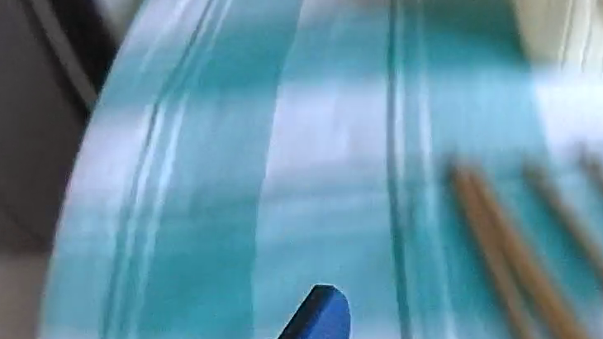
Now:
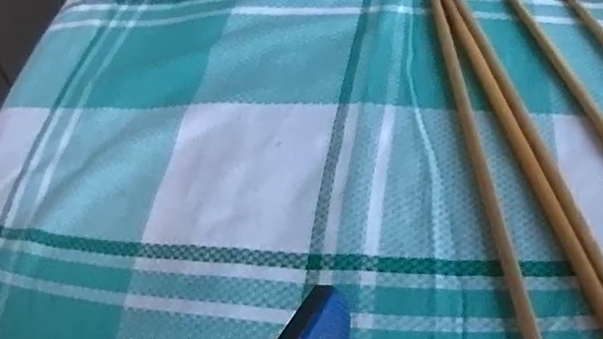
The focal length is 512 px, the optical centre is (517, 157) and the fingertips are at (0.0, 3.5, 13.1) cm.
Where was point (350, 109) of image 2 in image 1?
out of view
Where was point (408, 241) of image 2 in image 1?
out of view
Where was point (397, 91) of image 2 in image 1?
[452, 312]
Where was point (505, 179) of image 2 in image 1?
out of view
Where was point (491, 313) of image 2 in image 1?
out of view
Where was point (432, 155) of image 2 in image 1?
out of view
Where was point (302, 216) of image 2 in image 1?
out of view
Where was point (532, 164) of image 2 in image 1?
out of view
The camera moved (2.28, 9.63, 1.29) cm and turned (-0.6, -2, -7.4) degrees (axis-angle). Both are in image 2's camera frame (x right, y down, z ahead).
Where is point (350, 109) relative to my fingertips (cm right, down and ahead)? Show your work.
Match in image 1: out of view, so can't triangulate
Depth ~ 21.8 cm
Right of the camera ~ -7.4 cm
Down from the camera ~ -2.1 cm
Offset = (right, down, depth) - fingertips = (-7.4, -2.1, 21.8) - (0.0, 3.5, 13.1) = (-7.4, -5.6, 8.7) cm
Would the fingertips close on that exact spot? no
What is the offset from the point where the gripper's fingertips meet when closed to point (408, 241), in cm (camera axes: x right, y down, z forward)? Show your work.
Match in image 1: out of view, so can't triangulate
Depth ~ 18.4 cm
Right of the camera = (x - centre x) * depth / focal length = (408 - 517) * 18.4 / 512 = -3.9 cm
Down from the camera = (y - centre y) * depth / focal length = (241 - 157) * 18.4 / 512 = 3.0 cm
Offset = (right, down, depth) - fingertips = (-3.9, 3.0, 18.4) - (0.0, 3.5, 13.1) = (-3.9, -0.5, 5.3) cm
Would the fingertips close on that exact spot? no
